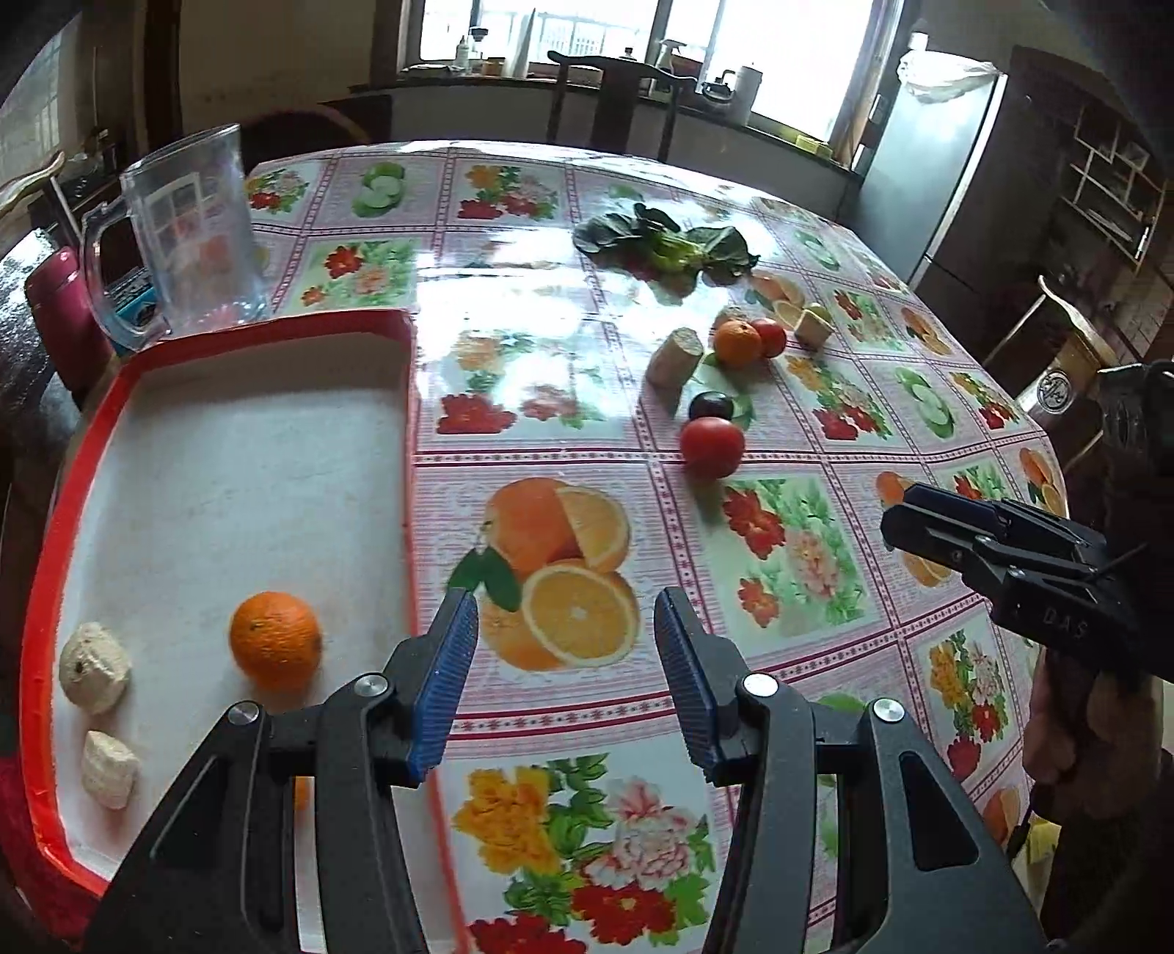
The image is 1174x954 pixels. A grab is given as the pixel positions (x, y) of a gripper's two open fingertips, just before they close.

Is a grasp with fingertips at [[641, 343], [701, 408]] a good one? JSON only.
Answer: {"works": true}

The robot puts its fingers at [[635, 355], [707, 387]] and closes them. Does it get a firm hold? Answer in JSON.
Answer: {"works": true}

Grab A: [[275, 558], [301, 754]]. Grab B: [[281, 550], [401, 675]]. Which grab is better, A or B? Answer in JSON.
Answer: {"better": "A", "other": "slips"}

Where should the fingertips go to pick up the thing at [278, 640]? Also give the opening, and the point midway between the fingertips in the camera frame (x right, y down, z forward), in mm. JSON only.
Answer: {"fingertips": [[252, 710], [324, 589]], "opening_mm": 58, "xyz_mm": [-104, 63, 138]}

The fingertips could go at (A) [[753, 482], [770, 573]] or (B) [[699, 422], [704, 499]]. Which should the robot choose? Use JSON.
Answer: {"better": "B", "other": "misses"}

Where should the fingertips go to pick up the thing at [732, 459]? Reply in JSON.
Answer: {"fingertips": [[652, 455], [752, 460]]}

